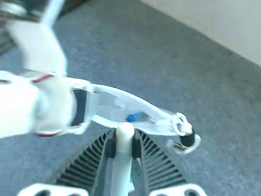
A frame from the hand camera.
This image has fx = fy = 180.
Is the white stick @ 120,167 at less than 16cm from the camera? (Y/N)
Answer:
Y
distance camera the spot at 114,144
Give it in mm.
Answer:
121mm
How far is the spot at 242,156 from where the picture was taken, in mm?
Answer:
341mm
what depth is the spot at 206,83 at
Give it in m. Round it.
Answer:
0.42m
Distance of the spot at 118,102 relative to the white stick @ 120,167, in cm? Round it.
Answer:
10cm
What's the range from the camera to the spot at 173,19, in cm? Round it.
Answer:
54cm
